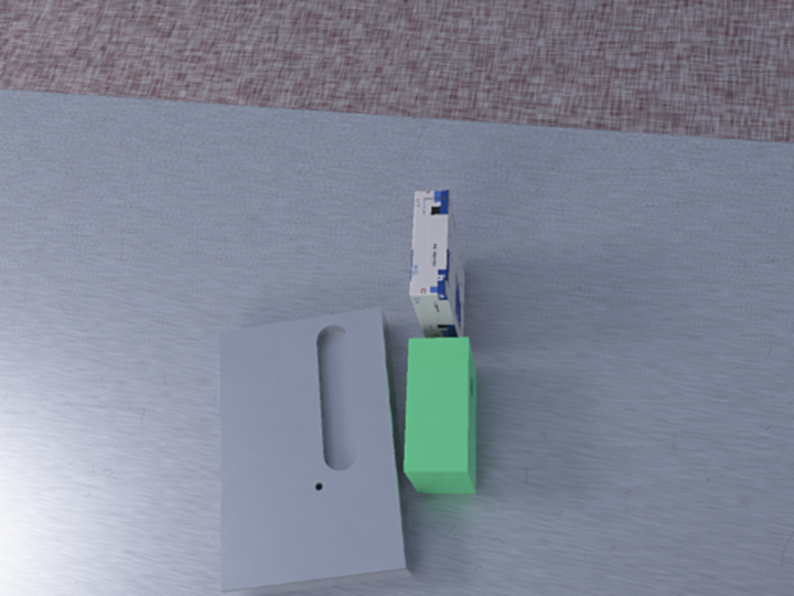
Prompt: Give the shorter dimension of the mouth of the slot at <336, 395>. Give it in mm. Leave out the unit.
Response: 24

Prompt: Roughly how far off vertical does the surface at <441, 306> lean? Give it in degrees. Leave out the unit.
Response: 0

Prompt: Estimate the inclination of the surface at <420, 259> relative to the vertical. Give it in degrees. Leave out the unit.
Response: 90

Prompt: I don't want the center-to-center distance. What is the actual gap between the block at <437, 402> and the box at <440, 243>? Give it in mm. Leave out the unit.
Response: 12

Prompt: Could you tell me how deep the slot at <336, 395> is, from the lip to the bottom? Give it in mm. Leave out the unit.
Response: 12

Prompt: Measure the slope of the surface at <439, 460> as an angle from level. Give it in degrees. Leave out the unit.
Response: 0

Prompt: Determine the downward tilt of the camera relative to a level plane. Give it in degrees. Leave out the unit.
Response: 64

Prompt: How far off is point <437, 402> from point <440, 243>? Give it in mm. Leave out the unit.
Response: 106

